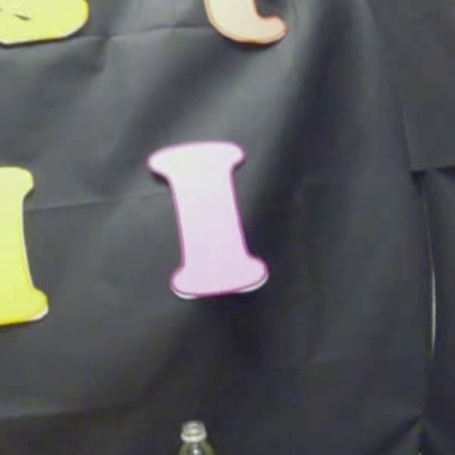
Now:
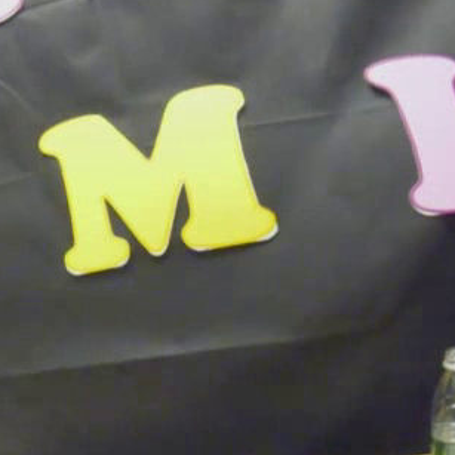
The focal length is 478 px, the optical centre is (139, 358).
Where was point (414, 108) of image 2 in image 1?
[187, 196]
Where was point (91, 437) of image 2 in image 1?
out of view
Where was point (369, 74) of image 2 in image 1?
[152, 162]
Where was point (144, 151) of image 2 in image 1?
out of view
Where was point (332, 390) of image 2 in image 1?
out of view
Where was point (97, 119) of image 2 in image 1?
out of view
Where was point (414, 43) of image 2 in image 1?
[207, 128]
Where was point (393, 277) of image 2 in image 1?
[151, 353]
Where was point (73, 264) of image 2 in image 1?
out of view
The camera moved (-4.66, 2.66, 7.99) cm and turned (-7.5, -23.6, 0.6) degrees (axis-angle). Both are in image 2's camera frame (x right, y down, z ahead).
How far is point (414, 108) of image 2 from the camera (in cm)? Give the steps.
Match in image 1: (187, 196)
Lens distortion: too large to triangulate
Depth ≈ 56.6 cm
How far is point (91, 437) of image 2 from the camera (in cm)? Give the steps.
Match in image 1: out of view, so can't triangulate
Depth ≈ 87.5 cm
